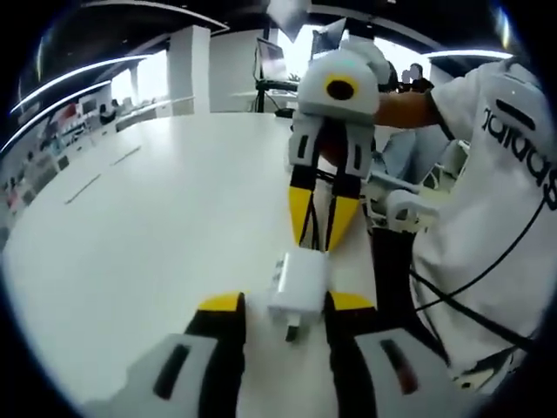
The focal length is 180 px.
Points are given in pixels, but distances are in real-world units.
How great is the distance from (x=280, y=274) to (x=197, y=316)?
56 mm

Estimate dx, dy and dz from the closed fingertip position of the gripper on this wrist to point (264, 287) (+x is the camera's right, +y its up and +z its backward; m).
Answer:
(-0.012, -0.013, -0.013)

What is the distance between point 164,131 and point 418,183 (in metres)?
1.106

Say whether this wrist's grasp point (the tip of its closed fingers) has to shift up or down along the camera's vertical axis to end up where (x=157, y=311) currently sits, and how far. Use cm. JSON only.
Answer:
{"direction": "down", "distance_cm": 3.4}

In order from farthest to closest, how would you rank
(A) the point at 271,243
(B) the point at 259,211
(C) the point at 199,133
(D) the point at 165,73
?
(D) the point at 165,73 > (C) the point at 199,133 > (B) the point at 259,211 > (A) the point at 271,243

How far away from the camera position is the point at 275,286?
0.346ft

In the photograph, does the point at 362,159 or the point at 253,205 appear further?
the point at 253,205

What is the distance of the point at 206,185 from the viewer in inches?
9.77

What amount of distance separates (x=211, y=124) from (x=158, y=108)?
279.9 cm

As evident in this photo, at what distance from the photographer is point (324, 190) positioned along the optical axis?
0.252 meters

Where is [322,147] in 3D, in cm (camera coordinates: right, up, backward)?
(4.3, 6.5, -18.7)

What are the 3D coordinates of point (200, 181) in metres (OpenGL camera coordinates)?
(-0.123, 0.040, -0.256)

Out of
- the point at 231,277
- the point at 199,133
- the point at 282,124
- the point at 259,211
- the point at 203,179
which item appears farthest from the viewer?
the point at 282,124

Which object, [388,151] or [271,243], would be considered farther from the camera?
[388,151]

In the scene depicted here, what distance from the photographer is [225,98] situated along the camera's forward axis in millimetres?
4160

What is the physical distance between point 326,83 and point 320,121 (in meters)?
0.046

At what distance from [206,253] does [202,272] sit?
2.0 centimetres

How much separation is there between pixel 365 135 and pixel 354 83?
55 mm

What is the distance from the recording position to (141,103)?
348.4cm

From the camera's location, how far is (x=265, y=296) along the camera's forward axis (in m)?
0.131

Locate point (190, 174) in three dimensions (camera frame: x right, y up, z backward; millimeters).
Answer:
(-152, 55, -273)

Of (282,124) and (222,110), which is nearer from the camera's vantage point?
(282,124)

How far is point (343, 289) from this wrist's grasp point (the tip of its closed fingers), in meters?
0.058

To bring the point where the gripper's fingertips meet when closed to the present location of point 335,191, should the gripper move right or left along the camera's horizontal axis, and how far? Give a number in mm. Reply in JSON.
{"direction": "right", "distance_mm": 48}

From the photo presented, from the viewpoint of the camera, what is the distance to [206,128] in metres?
0.505

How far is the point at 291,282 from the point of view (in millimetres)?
103

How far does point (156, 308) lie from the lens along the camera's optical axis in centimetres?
10.7
